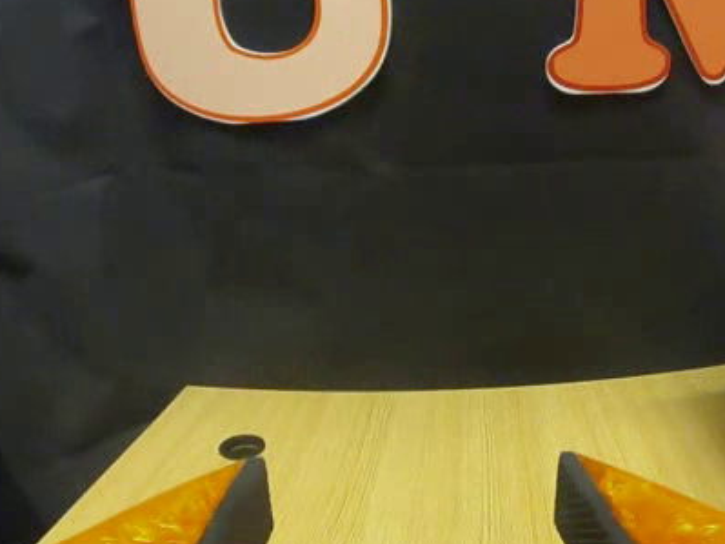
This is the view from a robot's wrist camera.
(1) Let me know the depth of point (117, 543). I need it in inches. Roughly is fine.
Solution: 4 in
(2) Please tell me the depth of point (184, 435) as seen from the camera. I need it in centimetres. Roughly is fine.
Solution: 65 cm
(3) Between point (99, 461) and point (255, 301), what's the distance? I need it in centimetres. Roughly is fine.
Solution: 33 cm
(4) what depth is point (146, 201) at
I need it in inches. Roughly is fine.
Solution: 23 in
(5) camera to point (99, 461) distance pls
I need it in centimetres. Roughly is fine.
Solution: 65 cm
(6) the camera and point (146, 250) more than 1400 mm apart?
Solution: no
